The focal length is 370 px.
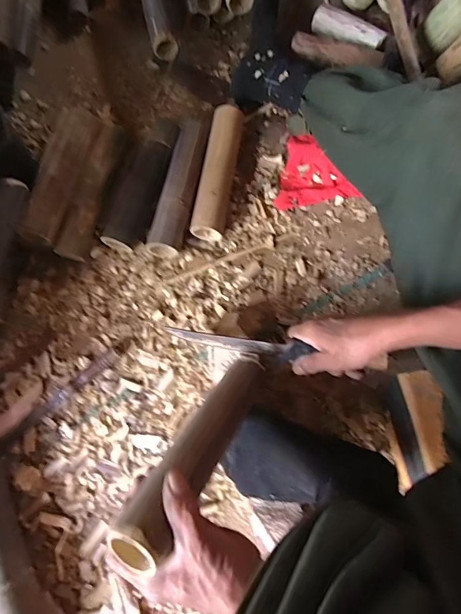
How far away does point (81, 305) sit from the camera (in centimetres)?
65.7

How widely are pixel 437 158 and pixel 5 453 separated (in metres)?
0.75

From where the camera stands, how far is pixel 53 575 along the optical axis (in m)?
0.56

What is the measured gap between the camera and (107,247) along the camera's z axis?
2.213ft

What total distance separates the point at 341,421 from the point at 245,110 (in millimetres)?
606

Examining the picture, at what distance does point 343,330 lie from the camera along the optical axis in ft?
1.53

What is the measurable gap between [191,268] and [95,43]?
1.955ft

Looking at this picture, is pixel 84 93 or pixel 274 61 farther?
pixel 84 93

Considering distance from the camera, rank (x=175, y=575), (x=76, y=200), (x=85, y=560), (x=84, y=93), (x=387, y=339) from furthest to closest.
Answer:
(x=84, y=93) → (x=76, y=200) → (x=85, y=560) → (x=387, y=339) → (x=175, y=575)

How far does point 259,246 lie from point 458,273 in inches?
12.44

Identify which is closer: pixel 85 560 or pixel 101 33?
pixel 85 560

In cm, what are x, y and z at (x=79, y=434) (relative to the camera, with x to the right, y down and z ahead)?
(-23.5, 19.3, 60.6)

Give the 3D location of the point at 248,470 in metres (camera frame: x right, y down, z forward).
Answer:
(0.023, 0.208, 0.514)

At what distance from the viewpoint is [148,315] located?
0.65m

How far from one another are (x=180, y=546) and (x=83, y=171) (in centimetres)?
58.2

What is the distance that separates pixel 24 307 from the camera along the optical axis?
2.166ft

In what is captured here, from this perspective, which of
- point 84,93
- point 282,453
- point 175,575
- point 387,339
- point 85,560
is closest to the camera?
point 175,575

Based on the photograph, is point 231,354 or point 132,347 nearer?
point 231,354

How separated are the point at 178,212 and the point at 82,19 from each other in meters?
0.57

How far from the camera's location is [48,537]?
573mm

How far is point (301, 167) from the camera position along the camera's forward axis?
669 mm

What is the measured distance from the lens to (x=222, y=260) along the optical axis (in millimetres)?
657

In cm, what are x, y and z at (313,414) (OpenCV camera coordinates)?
(12.5, 15.7, 59.0)
